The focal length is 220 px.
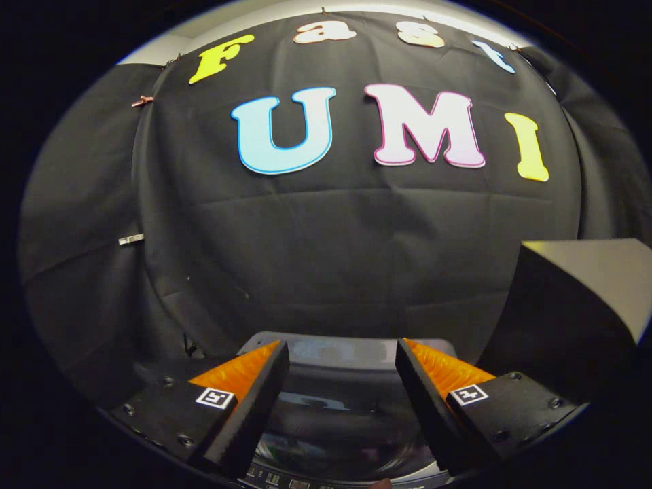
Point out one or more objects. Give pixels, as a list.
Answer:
- washing machine [345, 353]
- tall dark box-like block [555, 319]

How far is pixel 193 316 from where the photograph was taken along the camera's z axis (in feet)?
2.453

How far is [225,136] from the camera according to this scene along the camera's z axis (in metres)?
0.575

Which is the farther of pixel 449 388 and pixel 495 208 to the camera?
pixel 495 208

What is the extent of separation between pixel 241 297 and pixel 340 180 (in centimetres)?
53.6

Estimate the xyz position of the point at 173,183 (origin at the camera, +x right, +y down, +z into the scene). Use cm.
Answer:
(-54.6, -25.2, 62.8)

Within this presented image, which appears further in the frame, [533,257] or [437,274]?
[437,274]

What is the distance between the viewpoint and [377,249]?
618 millimetres

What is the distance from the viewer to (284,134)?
1.853 feet

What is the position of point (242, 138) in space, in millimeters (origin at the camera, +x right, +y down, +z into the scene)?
(-259, -373, 574)

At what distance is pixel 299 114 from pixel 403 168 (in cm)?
35.2

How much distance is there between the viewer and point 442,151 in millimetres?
527

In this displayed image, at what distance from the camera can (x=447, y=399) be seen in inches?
2.41

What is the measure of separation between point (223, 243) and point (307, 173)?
0.359 meters

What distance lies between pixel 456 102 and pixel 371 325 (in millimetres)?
894

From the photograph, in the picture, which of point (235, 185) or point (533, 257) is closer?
point (533, 257)

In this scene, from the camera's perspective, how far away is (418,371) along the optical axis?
0.095m

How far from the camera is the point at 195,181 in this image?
620 mm
